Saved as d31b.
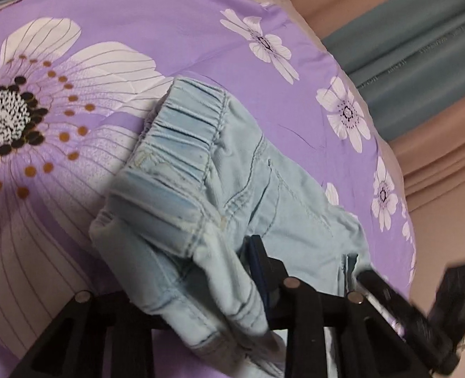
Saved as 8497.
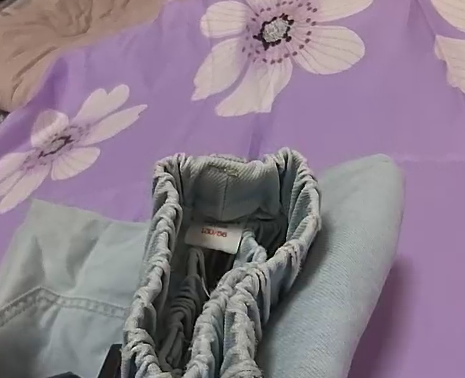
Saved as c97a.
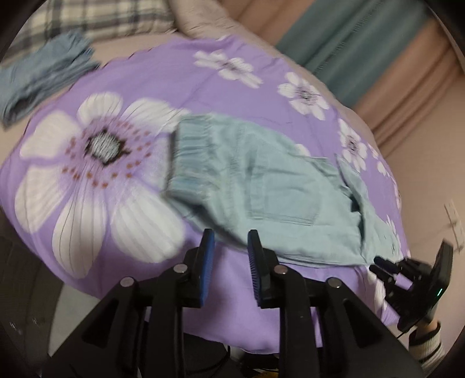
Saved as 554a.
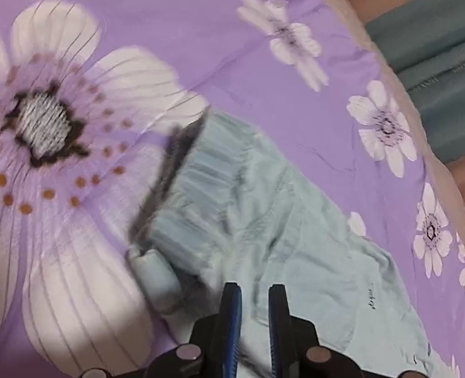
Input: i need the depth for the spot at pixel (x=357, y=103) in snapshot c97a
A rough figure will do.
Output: Approx. 1.12 metres
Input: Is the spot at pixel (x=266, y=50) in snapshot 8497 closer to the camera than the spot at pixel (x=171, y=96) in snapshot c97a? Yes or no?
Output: No
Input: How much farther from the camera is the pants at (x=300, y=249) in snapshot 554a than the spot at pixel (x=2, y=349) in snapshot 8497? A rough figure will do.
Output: 0.07 metres
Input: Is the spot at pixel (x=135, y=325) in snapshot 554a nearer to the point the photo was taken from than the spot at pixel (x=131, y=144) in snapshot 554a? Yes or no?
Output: Yes
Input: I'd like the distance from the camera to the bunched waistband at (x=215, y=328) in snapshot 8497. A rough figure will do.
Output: Approx. 0.10 metres
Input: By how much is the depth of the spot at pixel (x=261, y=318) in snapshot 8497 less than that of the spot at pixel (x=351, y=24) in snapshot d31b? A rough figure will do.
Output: 0.74 metres
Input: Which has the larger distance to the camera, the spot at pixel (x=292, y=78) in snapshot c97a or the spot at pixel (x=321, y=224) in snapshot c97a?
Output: The spot at pixel (x=292, y=78) in snapshot c97a
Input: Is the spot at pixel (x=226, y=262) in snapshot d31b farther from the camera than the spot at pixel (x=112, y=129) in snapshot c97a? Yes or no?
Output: No
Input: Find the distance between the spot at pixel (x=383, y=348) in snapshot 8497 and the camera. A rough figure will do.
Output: Approx. 0.16 metres
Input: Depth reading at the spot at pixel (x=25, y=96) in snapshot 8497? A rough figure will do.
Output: Approx. 0.69 metres
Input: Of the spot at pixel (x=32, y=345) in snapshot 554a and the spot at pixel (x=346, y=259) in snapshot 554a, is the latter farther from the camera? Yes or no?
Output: Yes
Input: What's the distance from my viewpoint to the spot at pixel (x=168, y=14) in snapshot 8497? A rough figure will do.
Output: Approx. 0.53 metres
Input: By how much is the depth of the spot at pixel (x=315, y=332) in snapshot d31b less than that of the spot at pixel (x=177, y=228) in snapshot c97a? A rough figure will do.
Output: 0.09 metres
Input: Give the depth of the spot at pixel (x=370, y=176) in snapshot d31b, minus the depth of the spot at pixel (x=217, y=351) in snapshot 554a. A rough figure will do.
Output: 0.43 metres
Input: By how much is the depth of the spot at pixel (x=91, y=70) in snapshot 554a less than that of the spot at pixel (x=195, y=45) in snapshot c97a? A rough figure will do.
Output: 0.22 metres
